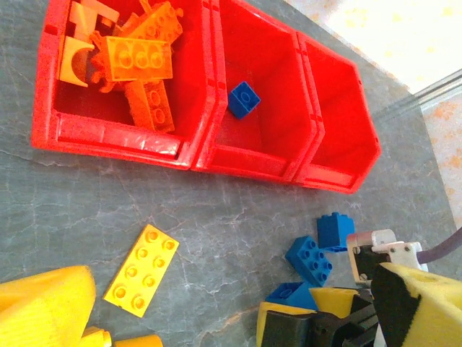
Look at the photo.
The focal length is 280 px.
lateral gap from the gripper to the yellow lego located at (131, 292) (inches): left: 3
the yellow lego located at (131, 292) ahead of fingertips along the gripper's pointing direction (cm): 8
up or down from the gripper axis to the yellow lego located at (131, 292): down
